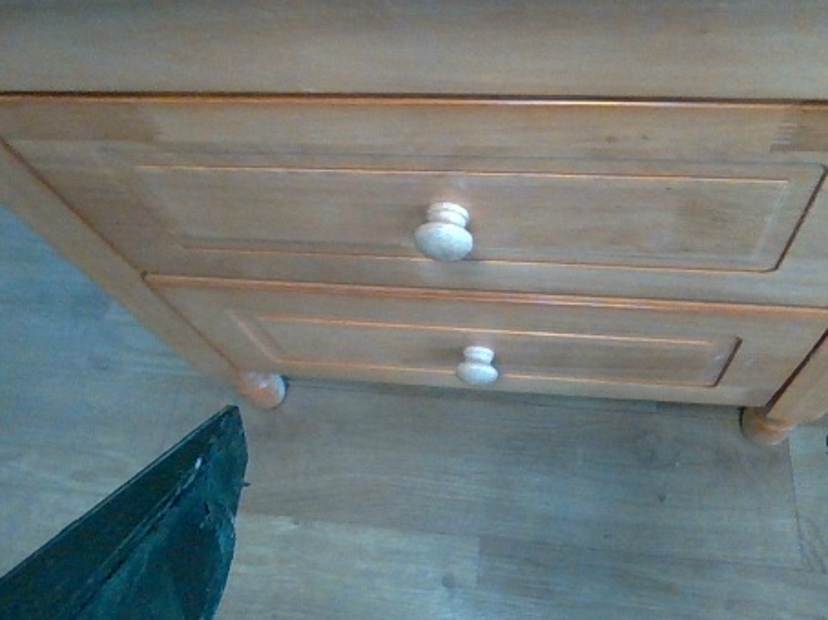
distance from camera to the drawer at x=673, y=352, in centimetres?
40.4 centimetres
What distance is the round knob at x=442, y=239 from the camera at, in centimetres?
30.1 centimetres
In this image, is the round knob at x=442, y=239 narrower than 5 centimetres?
yep
Let me check the distance from the drawer at x=673, y=352 to the round knob at x=442, y=239. I need it in centimetres.
17.3 centimetres
